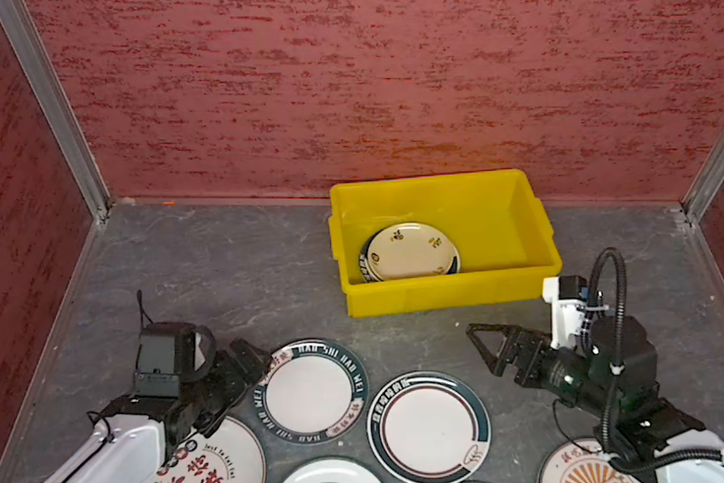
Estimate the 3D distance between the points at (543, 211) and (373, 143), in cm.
33.5
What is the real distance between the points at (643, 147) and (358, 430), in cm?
75.6
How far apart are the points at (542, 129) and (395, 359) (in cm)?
50.4
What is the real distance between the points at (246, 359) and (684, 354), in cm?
71.5
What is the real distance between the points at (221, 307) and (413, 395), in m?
0.367
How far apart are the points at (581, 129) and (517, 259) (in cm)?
26.7
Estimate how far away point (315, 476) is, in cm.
87.9
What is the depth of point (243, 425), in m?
0.918
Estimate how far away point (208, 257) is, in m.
1.162
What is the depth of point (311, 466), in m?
0.883
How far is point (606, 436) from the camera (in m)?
0.650
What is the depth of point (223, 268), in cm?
115.3
